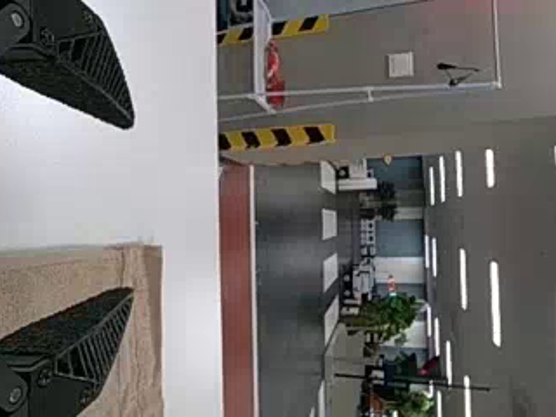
[request] Give the 3D distance separating point (242,216) and point (304,303). Tell me briefly.
[reply] Point (242,216) and point (304,303) are 2.54 m apart.
[request] If you measured from the camera, would point (367,278) or point (249,54) be closer? Tell me briefly.
[reply] Measured from the camera, the closer of point (367,278) and point (249,54) is point (249,54).
[request] Note to self: check how much farther point (515,162) is from the camera than point (280,200). Tell me briefly.
[reply] Along the optical axis, point (515,162) is offset behind point (280,200) by 0.73 m.
